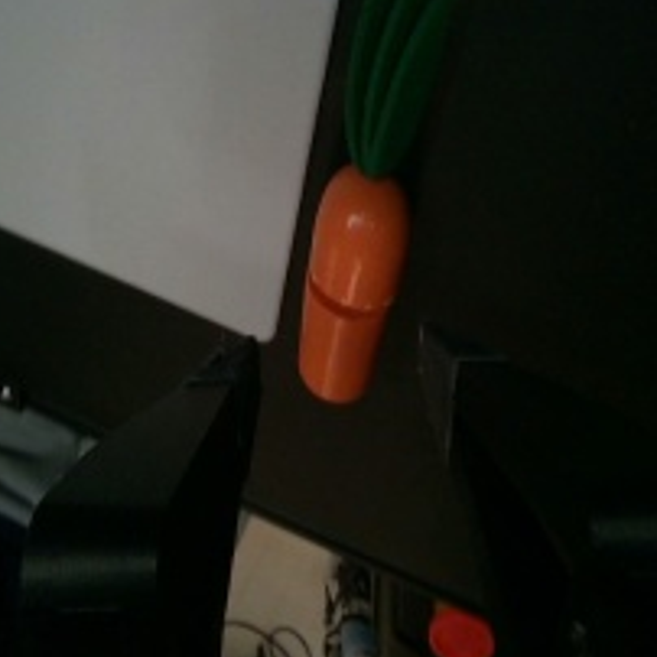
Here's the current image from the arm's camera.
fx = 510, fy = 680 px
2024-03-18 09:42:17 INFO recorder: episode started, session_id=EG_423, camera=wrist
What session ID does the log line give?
EG_423
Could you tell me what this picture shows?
A gripper's view looking down at a dark surface, with a toy vegetable lying between its two black fingers beside a pale flat sheet.
In this picture, how far from the camera is pixel column 554, row 453?
8.5 cm
ok so pixel column 567, row 232 and pixel column 118, row 131, which one is further away from the camera in this shot
Pixel column 118, row 131
Please compare the white mat at column 92, row 76 and pixel column 411, row 463 and say which is nearer to the camera.
The white mat at column 92, row 76
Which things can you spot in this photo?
I can see an orange toy carrot with green leaves, a pale flat board or sheet, a dark table, two black gripper fingers, and some cables and a red object below.
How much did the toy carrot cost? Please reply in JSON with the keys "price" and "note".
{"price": null, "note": "The photo can't show what the toy carrot cost, so I can't tell."}
